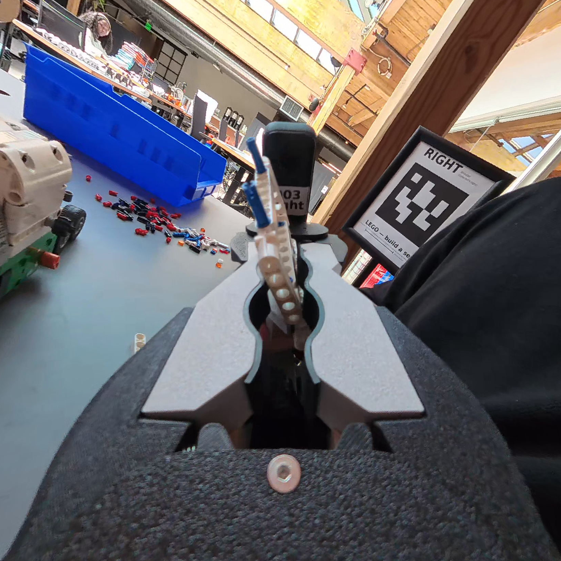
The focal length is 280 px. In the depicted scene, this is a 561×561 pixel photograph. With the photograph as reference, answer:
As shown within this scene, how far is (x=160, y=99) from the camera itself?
367.6 centimetres

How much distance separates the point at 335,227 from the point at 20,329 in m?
0.834

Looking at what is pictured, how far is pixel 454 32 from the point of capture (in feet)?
2.321

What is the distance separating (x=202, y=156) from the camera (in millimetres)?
643

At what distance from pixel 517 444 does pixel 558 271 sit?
0.150 meters

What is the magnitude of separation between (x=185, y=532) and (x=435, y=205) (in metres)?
0.740

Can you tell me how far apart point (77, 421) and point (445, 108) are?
101.8 centimetres

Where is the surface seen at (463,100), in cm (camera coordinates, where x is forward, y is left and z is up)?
(76.2, -51.8, 50.8)

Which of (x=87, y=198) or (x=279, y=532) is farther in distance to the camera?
(x=87, y=198)

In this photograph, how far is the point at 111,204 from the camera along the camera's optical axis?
36.8cm

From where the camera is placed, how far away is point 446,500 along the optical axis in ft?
0.149

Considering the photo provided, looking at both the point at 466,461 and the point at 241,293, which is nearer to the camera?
the point at 466,461

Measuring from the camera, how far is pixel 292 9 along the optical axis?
167.24 inches

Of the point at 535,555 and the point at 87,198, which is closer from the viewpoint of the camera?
the point at 535,555

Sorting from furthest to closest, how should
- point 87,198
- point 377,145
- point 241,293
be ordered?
1. point 377,145
2. point 87,198
3. point 241,293

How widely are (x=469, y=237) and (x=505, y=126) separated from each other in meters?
3.827

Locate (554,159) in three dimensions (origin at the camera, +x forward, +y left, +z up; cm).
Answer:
(183.7, -188.6, 83.6)

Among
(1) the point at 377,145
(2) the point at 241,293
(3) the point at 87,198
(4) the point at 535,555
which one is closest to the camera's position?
(4) the point at 535,555

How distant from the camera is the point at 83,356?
17.8 centimetres

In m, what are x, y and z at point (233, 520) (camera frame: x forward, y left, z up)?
(0.044, 0.007, -0.038)

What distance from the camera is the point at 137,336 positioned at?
0.205 m

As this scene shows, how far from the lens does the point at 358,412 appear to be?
64mm

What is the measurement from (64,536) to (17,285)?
0.624 ft
